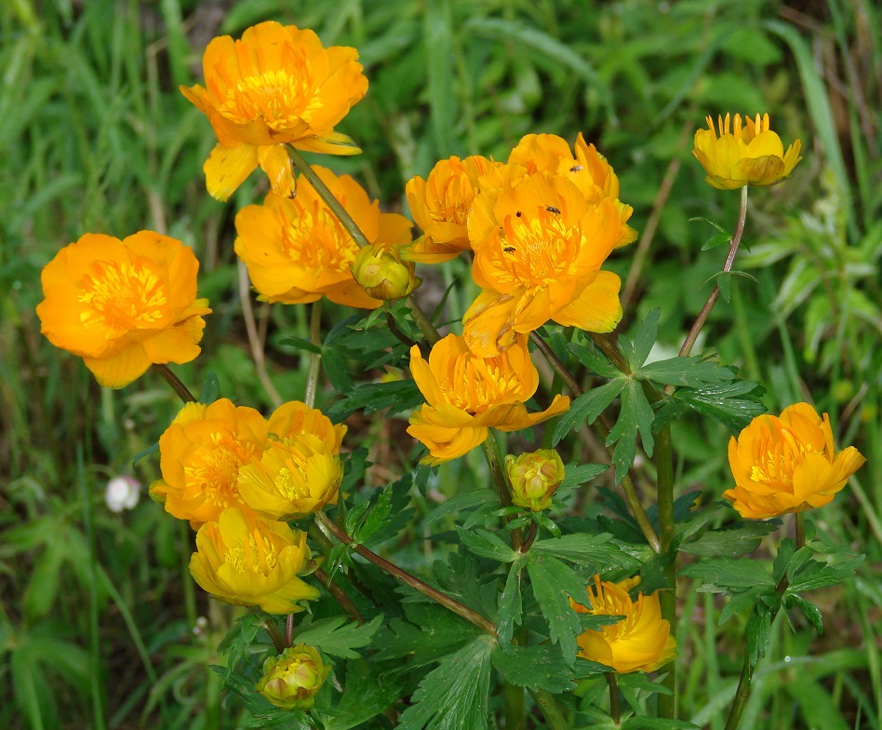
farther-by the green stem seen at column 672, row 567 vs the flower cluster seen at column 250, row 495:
63 millimeters
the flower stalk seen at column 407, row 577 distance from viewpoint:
432 millimeters
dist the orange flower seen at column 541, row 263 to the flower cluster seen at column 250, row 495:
97 millimeters
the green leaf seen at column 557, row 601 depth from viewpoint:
415 millimeters
